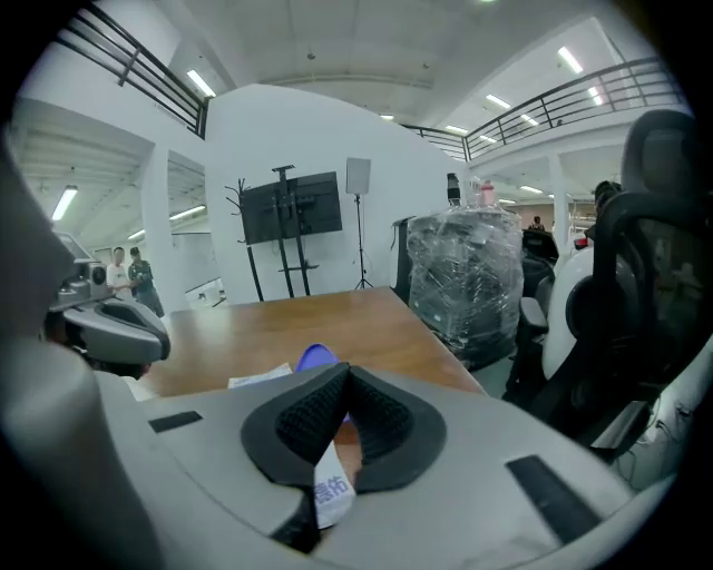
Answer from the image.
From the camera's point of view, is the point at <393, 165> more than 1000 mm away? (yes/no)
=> yes
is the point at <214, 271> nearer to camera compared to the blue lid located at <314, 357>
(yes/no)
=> no
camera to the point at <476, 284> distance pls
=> About 81.3 cm.
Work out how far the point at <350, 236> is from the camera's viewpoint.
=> Its depth is about 219.3 cm.
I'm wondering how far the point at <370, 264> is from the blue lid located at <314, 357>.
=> The distance is about 215.2 cm.
